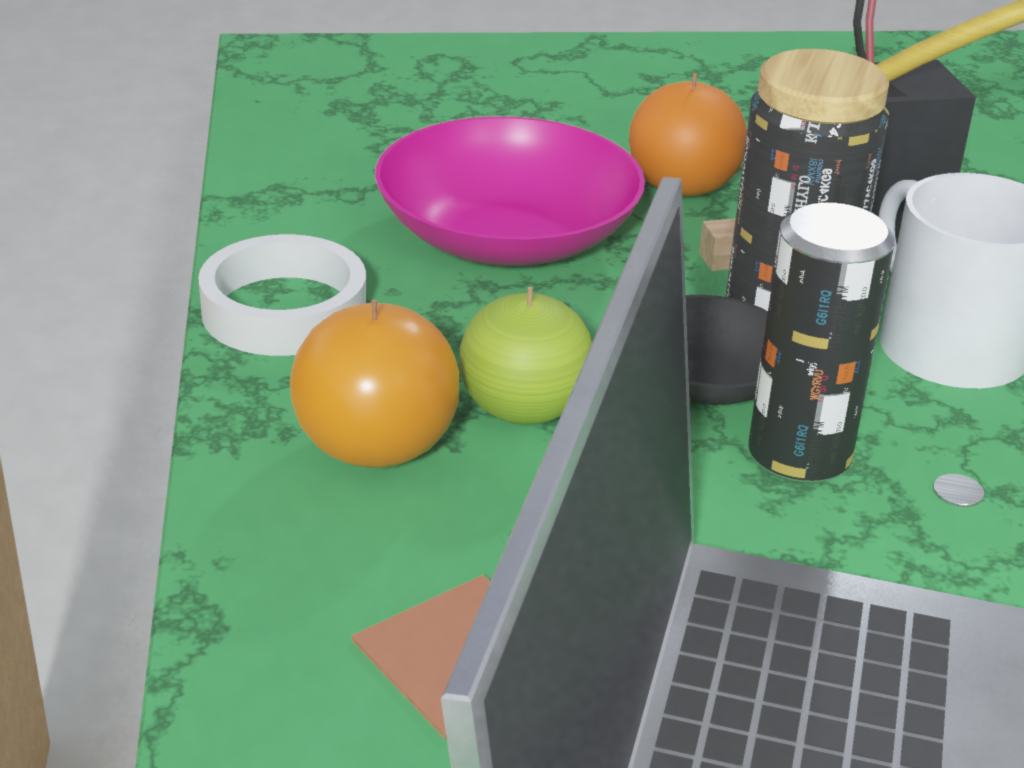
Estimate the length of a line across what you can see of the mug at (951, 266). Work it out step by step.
True size ≈ 12.0 cm
Edge pixels: (951, 174), (951, 385)
Size in pixels = 385 − 174 = 211 px
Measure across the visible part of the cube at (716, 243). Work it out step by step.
True size ≈ 3.1 cm
Edge pixels: (713, 270), (719, 220)
Size in pixels = √((719 − 713)² + (270 − 220)²) = 50 px
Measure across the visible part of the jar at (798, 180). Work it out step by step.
True size ≈ 7.1 cm
Edge pixels: (742, 173), (874, 190)
Size in pixels = √((874 − 742)² + (190 − 173)²) = 133 px
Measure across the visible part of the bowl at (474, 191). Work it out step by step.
True size ≈ 16.0 cm
Edge pixels: (380, 191), (643, 191)
Size in pixels = 643 − 380 = 263 px
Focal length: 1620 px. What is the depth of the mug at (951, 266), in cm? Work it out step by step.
Depth = focal length × true size ÷ size in pixels = 1620 × 12.0 ÷ 211 = 92.1 cm
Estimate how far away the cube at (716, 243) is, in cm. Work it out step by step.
Depth = focal length × true size ÷ size in pixels = 1620 × 3.1 ÷ 50 = 100.4 cm
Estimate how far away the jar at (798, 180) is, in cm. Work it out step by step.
Depth = focal length × true size ÷ size in pixels = 1620 × 7.1 ÷ 133 = 86.5 cm
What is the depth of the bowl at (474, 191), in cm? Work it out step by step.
Depth = focal length × true size ÷ size in pixels = 1620 × 16.0 ÷ 263 = 98.6 cm
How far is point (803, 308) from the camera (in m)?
0.752
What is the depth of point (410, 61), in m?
1.229
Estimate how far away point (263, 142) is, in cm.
110.5
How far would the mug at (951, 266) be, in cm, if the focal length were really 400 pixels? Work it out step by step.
Depth = focal length × true size ÷ size in pixels = 400 × 12.0 ÷ 211 = 22.7 cm
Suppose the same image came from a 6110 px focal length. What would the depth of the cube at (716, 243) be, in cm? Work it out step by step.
Depth = focal length × true size ÷ size in pixels = 6110 × 3.1 ÷ 50 = 378.8 cm
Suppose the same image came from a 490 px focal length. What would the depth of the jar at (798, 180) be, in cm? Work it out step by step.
Depth = focal length × true size ÷ size in pixels = 490 × 7.1 ÷ 133 = 26.2 cm
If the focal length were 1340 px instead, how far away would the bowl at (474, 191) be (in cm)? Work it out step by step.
Depth = focal length × true size ÷ size in pixels = 1340 × 16.0 ÷ 263 = 81.5 cm
